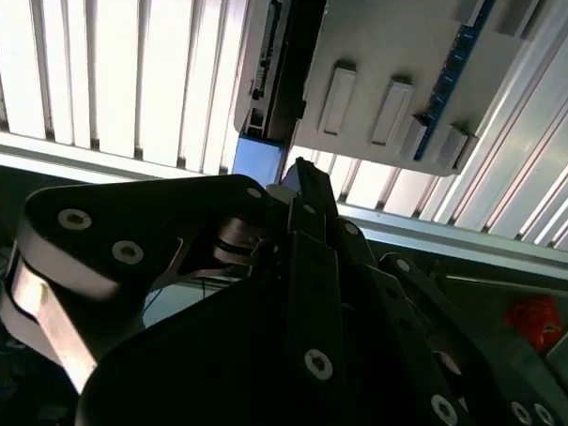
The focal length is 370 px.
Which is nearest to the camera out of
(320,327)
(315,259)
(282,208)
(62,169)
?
(320,327)

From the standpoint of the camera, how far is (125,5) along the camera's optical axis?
0.274 m

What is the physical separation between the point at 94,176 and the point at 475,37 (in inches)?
13.48

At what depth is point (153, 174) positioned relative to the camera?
35.6cm

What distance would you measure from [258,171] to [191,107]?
173 mm

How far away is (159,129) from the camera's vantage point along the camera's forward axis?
0.330m

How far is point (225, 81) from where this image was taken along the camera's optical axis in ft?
1.004

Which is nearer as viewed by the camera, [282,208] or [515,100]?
[282,208]

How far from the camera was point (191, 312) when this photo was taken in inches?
2.94

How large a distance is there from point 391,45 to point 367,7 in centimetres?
3.4

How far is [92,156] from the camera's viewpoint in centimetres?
34.4

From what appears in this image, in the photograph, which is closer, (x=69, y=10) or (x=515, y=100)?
(x=69, y=10)

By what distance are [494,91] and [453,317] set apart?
0.263 m

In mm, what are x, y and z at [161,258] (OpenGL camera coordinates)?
(-27, -10, -80)

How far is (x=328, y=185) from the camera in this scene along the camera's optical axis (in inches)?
6.05

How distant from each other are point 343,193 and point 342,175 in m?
0.021

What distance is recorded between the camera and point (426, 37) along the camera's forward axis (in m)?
0.281

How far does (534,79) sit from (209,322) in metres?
0.343

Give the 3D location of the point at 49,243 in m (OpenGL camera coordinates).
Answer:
(-0.045, -0.006, -0.070)

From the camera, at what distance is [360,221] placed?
0.384 metres

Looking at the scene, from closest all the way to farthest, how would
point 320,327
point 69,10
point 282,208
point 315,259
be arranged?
point 320,327 → point 315,259 → point 282,208 → point 69,10

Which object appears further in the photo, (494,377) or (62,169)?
(62,169)

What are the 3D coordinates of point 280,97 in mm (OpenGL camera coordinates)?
(-2, 50, -161)
